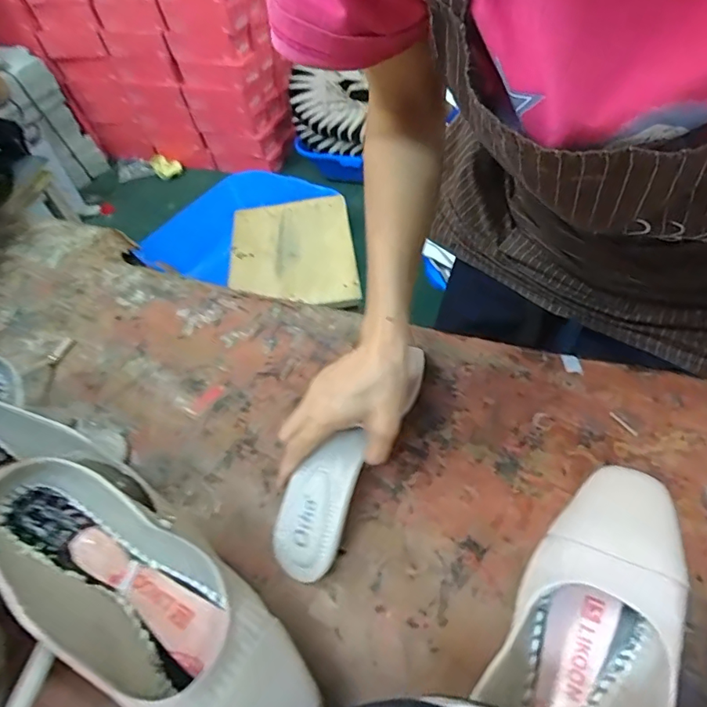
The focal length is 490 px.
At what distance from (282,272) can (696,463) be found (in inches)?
28.03

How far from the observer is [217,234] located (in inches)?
67.59

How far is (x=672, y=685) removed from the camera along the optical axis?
252 mm

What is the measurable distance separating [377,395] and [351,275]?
21.11 inches

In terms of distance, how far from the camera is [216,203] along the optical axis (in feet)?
5.55

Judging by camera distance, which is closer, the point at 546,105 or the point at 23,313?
the point at 546,105

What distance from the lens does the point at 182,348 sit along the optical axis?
580 mm

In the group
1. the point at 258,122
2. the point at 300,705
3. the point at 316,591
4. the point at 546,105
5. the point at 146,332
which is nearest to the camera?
the point at 546,105

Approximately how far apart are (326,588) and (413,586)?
0.223 feet

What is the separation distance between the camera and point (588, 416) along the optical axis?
46.0cm

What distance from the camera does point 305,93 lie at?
1.73 metres

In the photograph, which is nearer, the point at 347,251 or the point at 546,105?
the point at 546,105

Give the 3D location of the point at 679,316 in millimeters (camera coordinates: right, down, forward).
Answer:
(318, -37, 459)

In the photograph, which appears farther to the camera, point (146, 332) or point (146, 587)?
point (146, 332)

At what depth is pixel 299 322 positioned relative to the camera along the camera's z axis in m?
0.57

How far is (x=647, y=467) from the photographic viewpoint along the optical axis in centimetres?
42.8

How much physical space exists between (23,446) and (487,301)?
477 mm

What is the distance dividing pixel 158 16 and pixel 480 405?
6.393ft

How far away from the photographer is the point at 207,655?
13.74 inches

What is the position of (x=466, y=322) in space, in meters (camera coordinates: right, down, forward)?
(0.142, -0.042, 0.604)

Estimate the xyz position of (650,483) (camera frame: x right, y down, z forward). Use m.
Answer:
(0.184, 0.078, 0.304)

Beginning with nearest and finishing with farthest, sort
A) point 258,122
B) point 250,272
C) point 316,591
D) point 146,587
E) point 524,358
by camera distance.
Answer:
1. point 146,587
2. point 316,591
3. point 524,358
4. point 250,272
5. point 258,122

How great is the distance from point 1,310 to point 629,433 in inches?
28.84
